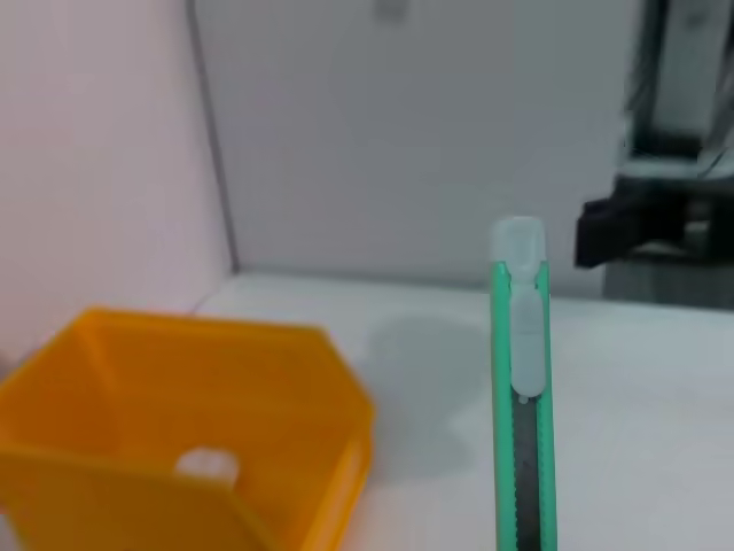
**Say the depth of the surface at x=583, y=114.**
0.619 m

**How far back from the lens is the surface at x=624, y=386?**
0.568 m

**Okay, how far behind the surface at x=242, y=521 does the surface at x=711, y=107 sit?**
1.894 m

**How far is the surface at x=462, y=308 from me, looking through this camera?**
0.690 m

